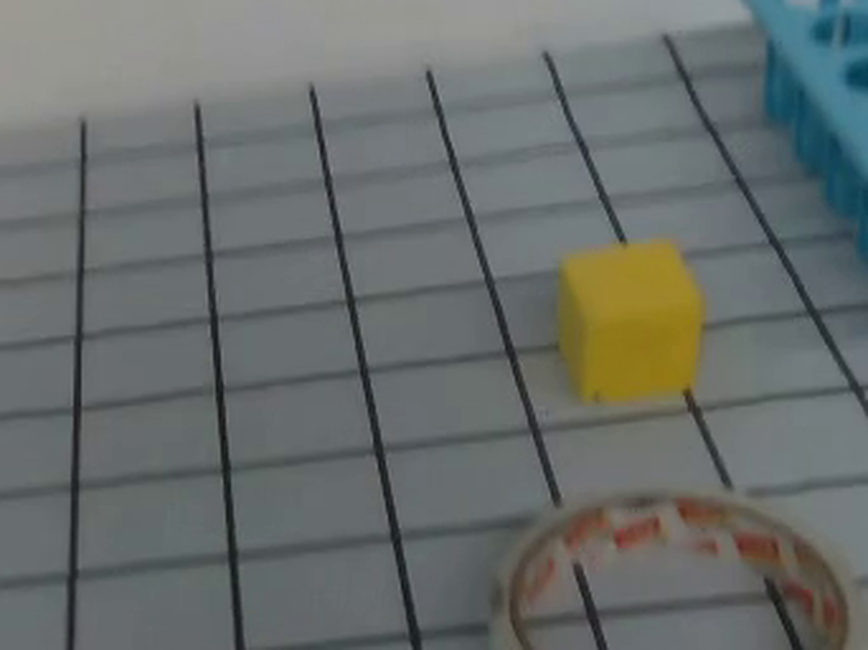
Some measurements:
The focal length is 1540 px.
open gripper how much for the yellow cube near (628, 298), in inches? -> About 1.8 in.
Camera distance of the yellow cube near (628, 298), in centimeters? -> About 49.0 cm.
